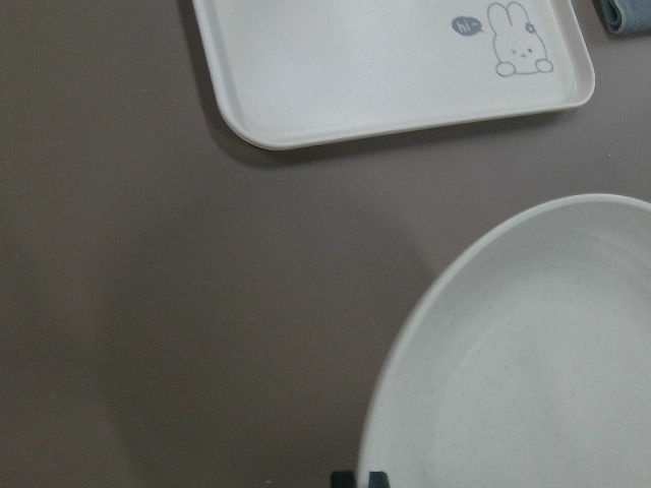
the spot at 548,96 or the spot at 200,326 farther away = the spot at 548,96
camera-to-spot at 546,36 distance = 38.7 centimetres
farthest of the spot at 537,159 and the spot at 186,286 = the spot at 537,159
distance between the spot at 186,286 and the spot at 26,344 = 7.8 centimetres
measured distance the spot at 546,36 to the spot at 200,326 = 35.5 centimetres
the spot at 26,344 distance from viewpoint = 22.4 centimetres
